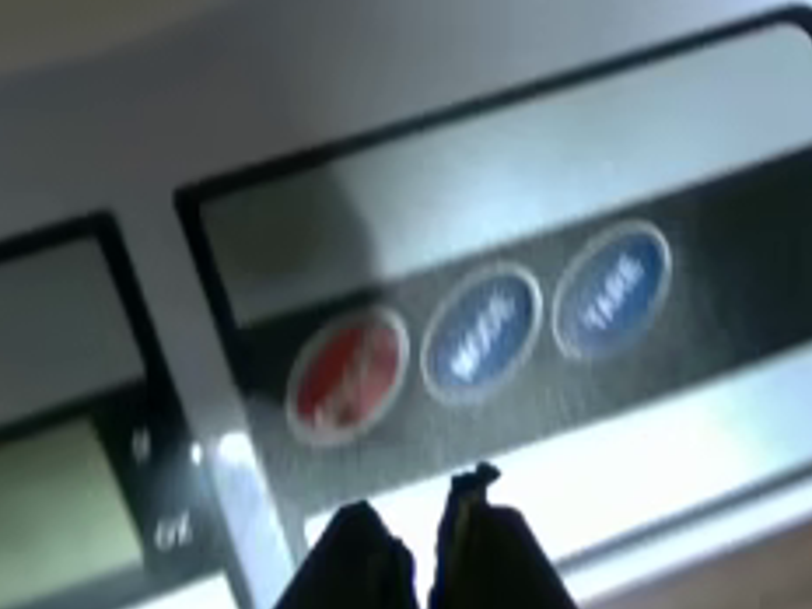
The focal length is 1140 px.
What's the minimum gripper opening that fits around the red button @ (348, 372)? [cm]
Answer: 1.1
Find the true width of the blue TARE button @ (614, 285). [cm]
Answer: 1.6
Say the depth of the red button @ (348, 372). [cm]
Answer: 11.4
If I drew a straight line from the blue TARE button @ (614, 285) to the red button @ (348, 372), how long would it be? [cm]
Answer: 2.9
